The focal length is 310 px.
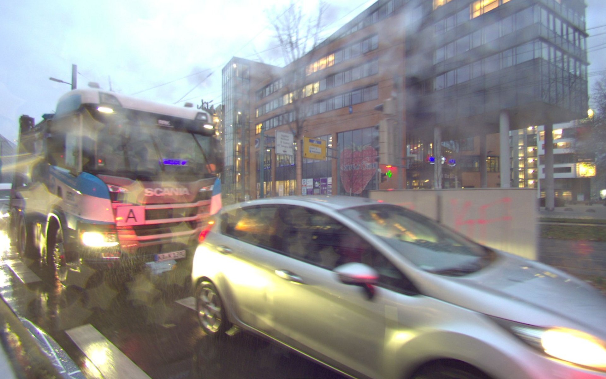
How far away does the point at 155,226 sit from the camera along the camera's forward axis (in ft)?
16.0

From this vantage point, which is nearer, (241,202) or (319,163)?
(241,202)

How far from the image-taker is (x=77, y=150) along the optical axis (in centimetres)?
455

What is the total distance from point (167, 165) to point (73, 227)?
1575 millimetres

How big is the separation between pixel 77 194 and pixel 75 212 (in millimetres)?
255

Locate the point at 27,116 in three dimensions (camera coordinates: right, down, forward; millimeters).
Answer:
(-6456, -1662, 7506)

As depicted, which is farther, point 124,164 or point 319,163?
point 319,163

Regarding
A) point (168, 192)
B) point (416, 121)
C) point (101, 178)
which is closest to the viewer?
point (101, 178)

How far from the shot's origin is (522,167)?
4068 millimetres

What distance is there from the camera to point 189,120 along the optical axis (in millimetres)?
5616

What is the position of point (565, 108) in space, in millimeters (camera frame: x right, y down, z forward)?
(26372, -7674, 31109)

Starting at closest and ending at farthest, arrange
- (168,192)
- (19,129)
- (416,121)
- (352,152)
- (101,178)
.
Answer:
1. (101,178)
2. (168,192)
3. (19,129)
4. (416,121)
5. (352,152)

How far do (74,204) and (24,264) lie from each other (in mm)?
4115

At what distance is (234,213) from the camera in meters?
3.30

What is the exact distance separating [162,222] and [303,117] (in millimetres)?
3716

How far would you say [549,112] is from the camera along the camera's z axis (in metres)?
32.3

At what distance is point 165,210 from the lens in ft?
16.5

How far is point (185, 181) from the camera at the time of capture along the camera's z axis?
5406 millimetres

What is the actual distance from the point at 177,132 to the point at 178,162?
1006 millimetres

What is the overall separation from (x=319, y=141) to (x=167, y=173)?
2881 centimetres

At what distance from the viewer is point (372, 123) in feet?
132

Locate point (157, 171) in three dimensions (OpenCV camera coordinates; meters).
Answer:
(-2.31, -0.27, 5.16)

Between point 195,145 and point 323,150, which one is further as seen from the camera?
point 323,150
